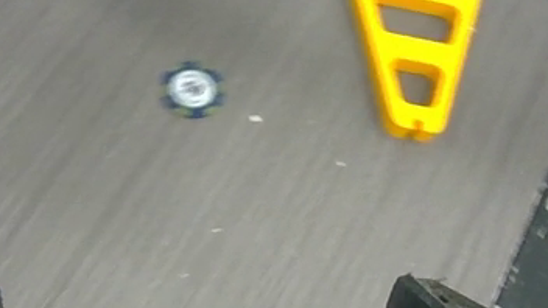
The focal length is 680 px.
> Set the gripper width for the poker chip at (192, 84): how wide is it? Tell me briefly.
To fit around the poker chip at (192, 84), the fingers should spread 36 millimeters.
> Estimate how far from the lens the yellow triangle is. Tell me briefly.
The depth of the yellow triangle is 456 millimeters.
